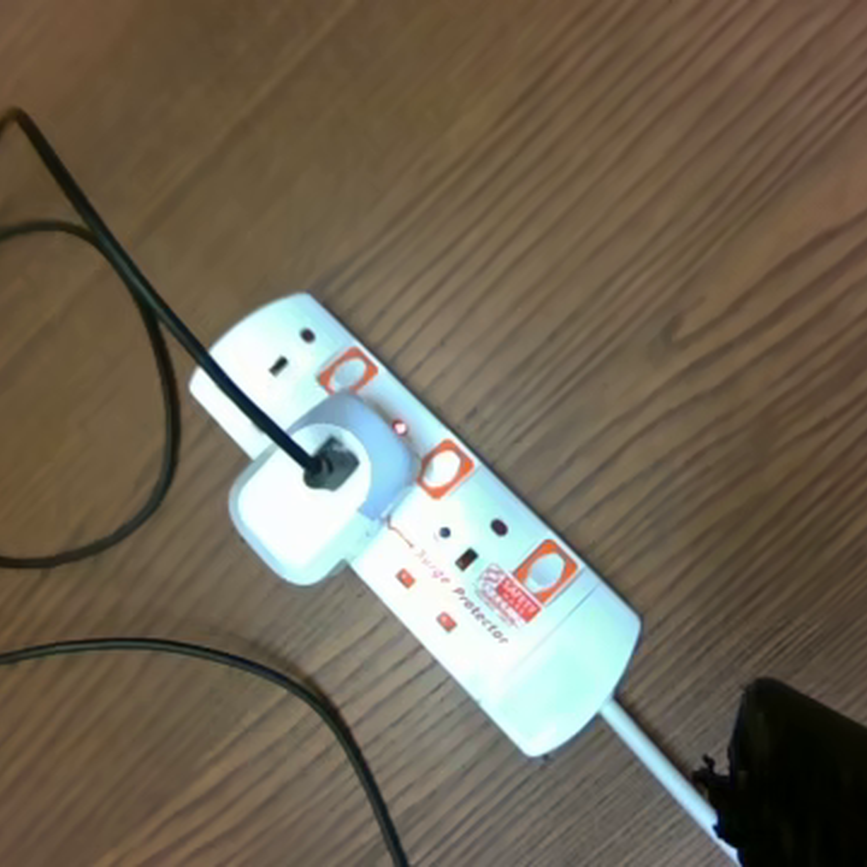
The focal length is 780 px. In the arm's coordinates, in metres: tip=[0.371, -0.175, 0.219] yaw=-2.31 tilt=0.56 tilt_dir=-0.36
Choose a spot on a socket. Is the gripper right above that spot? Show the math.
Socket: at (545, 632)
Spot straight below the gripper: (482, 568)
Gap right in the picture: about 0.023 m
Gap up in the picture: about -0.022 m
Picture right, in the arm's axes = (cos(yaw), sin(yaw)) = (cos(-2.31), sin(-2.31)) = (-0.674, -0.739)
Picture up, in the arm's axes = (-sin(yaw), cos(yaw)) = (0.739, -0.674)
Move = gap right * picture right + gap up * picture up = 0.023 * (-0.674, -0.739) + (-0.022) * (0.739, -0.674) = (-0.032, -0.002) m
Target = tip + move = (0.371, -0.175) + (-0.032, -0.002) = (0.339, -0.177) m
Distance to move = sqrt((-0.032)^2 + (-0.002)^2) = 0.032 m
Lined up (within 0.02 m)? 0.032 >= 0.02, so no
